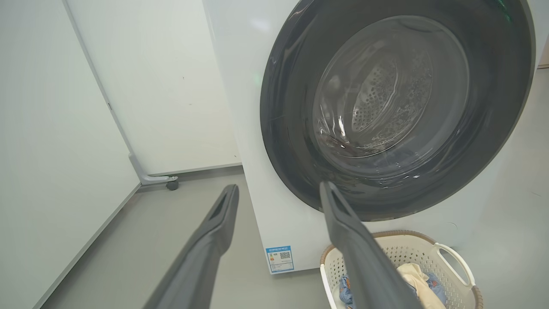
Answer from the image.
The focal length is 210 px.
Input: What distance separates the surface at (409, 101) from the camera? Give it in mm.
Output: 413
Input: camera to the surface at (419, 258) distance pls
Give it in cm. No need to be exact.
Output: 50
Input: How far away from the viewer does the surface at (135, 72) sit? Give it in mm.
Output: 898
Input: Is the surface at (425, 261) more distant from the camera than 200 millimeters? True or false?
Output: true
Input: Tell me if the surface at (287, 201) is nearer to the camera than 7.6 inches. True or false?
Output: false
